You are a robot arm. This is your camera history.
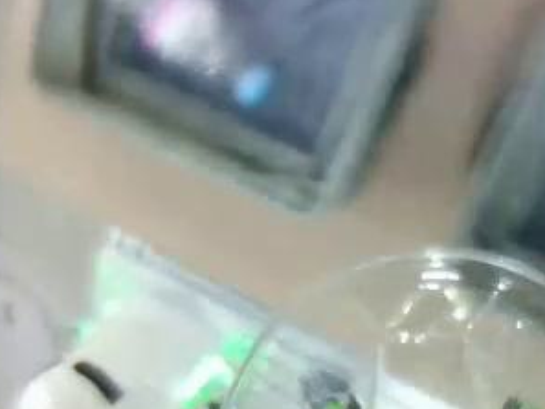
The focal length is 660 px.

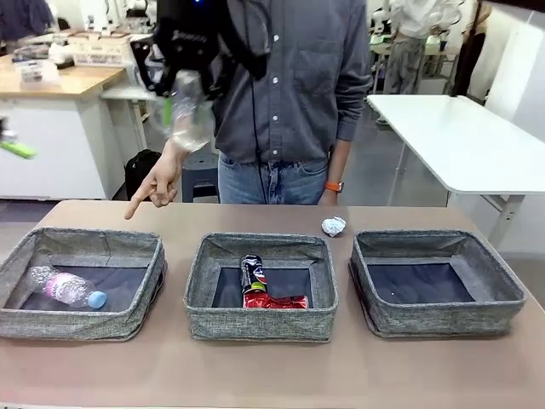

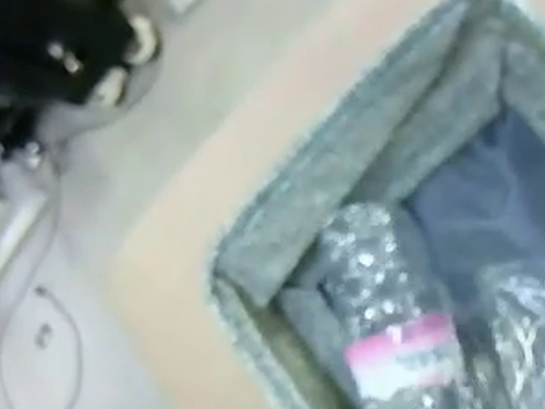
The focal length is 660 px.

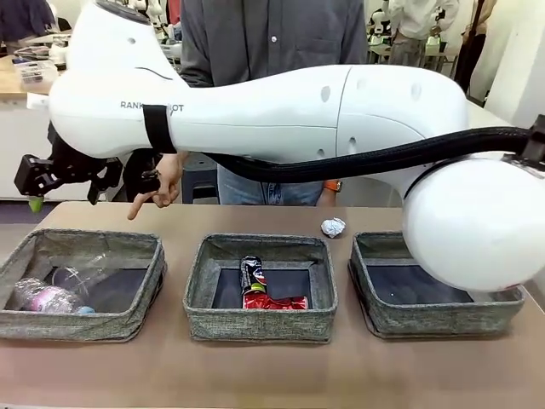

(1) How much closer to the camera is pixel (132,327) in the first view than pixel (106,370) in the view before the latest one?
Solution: 37.6 inches
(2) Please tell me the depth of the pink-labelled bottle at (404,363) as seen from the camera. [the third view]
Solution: About 12.6 inches
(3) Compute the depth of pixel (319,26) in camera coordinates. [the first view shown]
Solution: About 20.2 inches
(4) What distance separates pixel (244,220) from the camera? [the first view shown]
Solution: About 22.9 inches
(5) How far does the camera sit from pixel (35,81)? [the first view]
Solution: About 21.4 inches
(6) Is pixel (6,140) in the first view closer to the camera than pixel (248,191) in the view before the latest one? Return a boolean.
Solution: False
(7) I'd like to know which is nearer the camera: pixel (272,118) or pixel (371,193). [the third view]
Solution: Pixel (371,193)
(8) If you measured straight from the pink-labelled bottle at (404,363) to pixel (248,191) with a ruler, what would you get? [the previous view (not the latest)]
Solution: About 6.9 inches
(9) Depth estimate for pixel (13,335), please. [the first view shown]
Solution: About 79.5 inches
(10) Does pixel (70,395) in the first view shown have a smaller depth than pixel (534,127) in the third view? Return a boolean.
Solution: False
